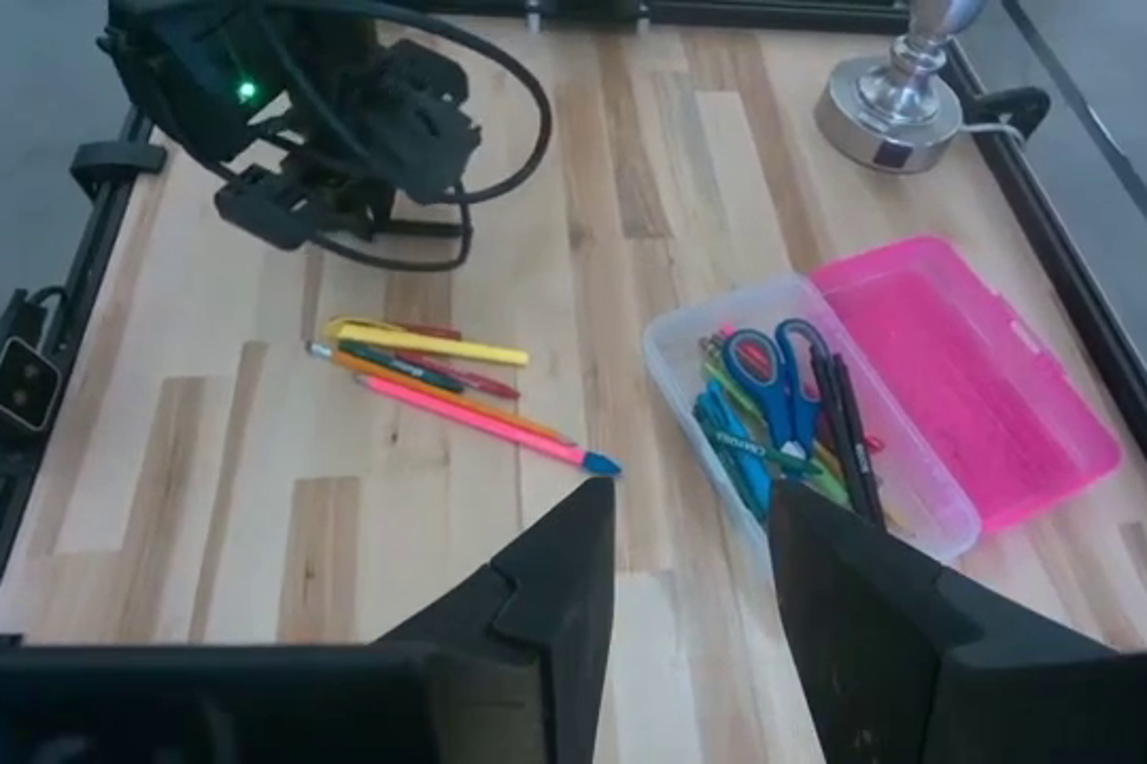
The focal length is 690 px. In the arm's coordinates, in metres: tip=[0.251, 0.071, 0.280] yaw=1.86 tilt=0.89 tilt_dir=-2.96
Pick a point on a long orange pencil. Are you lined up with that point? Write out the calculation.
Long orange pencil: pixel (321, 351)
Where the gripper would land if lowered straight down: (573, 704)
Offset right in the image: about -0.175 m
Offset up in the image: about 0.210 m
Image right, in the arm's axes = (cos(yaw), sin(yaw)) = (cos(1.86), sin(1.86)) = (-0.285, 0.958)
Image up, in the arm's axes = (-sin(yaw), cos(yaw)) = (-0.958, -0.285)
Move = offset right * image right + offset up * image up = -0.175 * (-0.285, 0.958) + 0.210 * (-0.958, -0.285) = (-0.151, -0.227) m
Target = tip + move = (0.251, 0.071) + (-0.151, -0.227) = (0.100, -0.156) m
Distance to move = sqrt((-0.151)^2 + (-0.227)^2) = 0.273 m
Lined up (within 0.02 m)? 0.273 >= 0.02, so no
